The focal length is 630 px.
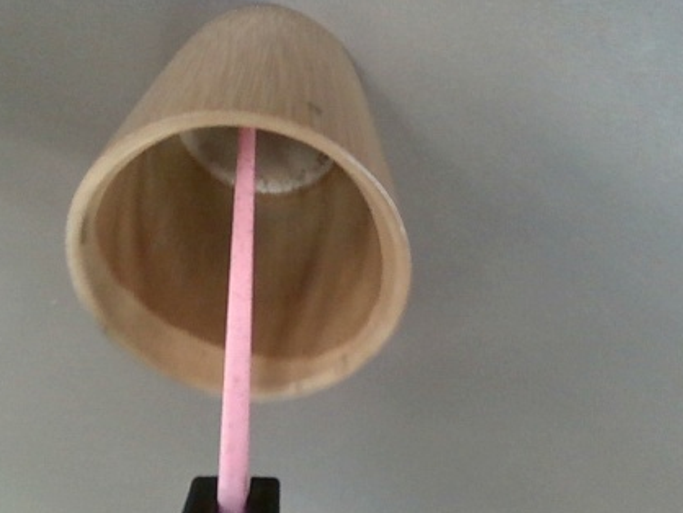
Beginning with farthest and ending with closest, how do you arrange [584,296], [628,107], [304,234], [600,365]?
[600,365]
[584,296]
[628,107]
[304,234]

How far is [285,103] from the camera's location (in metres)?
0.151

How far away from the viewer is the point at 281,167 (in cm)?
25.6

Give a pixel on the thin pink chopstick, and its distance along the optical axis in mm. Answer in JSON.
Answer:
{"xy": [237, 334], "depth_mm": 167}

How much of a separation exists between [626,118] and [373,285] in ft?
0.516

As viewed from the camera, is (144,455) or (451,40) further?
(144,455)

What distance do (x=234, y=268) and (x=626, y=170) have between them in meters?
0.187

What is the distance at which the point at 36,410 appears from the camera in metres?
0.334

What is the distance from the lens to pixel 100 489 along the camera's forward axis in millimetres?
368

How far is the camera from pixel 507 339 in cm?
32.5

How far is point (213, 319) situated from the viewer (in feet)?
0.641

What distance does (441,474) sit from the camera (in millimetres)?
373

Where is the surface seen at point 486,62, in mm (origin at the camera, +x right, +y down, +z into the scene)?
(56, -75, 256)

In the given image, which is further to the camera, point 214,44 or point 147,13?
point 147,13

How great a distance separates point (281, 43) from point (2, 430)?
0.280 m

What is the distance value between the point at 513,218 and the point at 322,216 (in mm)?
100

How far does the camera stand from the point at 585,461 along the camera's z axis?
1.220 ft

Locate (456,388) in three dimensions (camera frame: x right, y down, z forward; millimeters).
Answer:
(60, 70, 339)
